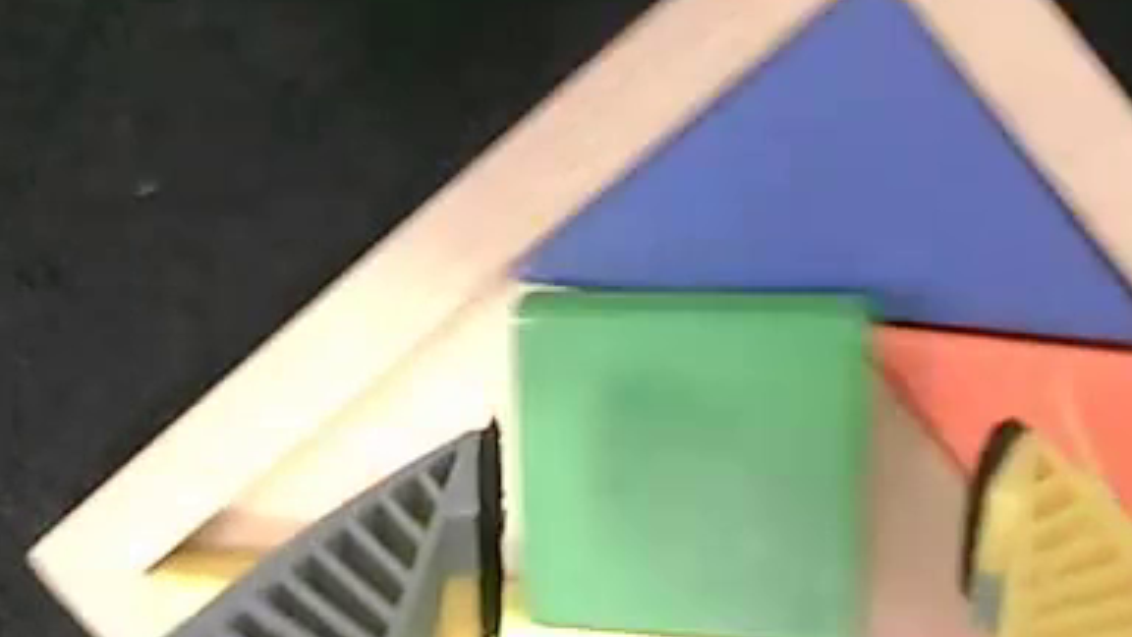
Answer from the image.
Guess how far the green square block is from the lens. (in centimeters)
13.8 centimetres.
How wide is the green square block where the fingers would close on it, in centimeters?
3.5 centimetres.
